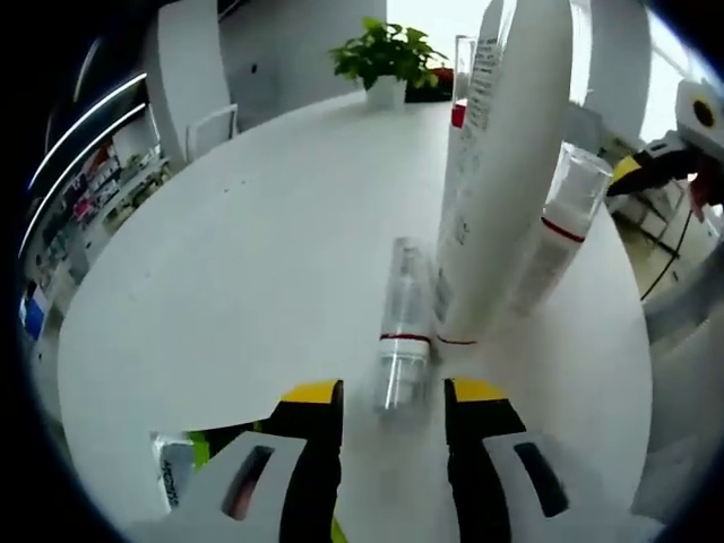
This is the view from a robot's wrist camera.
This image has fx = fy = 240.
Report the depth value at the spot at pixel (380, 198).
27 cm
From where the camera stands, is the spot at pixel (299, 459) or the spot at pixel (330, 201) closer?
the spot at pixel (299, 459)
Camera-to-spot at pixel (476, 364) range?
14 cm
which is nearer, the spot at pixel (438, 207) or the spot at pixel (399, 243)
the spot at pixel (399, 243)
